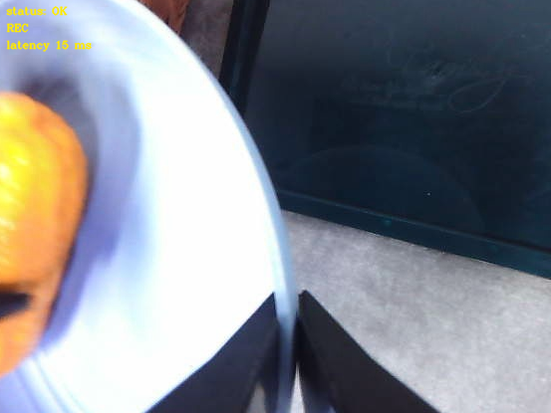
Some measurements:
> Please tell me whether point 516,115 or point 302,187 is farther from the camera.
point 302,187
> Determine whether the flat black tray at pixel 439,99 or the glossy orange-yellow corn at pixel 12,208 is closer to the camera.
the glossy orange-yellow corn
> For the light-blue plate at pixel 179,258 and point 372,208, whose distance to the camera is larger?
point 372,208
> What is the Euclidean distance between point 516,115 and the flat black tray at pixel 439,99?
approximately 0.035 meters
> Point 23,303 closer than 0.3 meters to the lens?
yes
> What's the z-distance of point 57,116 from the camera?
approximately 0.165 meters
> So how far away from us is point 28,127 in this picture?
approximately 0.154 meters
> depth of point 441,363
approximately 0.208 meters
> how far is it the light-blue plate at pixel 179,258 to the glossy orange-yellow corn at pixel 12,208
approximately 0.057 meters
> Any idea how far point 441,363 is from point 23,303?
approximately 0.177 meters
